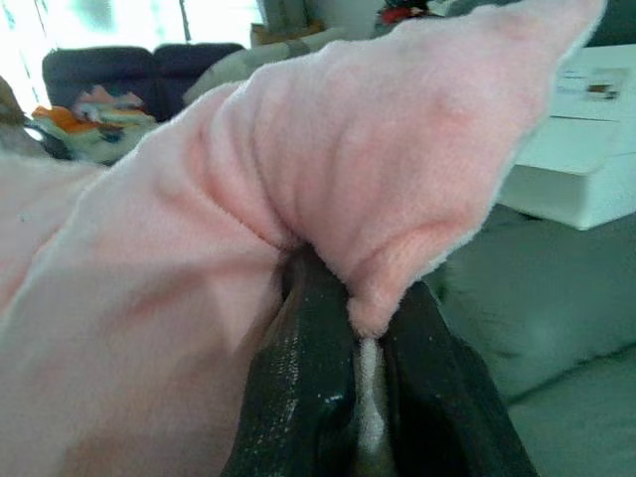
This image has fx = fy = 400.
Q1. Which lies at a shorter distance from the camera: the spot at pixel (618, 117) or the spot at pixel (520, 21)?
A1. The spot at pixel (520, 21).

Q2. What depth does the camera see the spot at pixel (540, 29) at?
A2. 8 centimeters.

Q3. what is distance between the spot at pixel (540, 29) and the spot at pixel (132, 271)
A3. 10 centimeters.

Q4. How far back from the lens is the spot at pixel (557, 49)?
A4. 8 centimeters.

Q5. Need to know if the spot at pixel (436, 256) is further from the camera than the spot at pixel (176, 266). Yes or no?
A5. No.

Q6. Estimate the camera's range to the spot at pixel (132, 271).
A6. 9 centimeters.

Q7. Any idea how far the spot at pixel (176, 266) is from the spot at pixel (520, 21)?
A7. 9 centimeters.

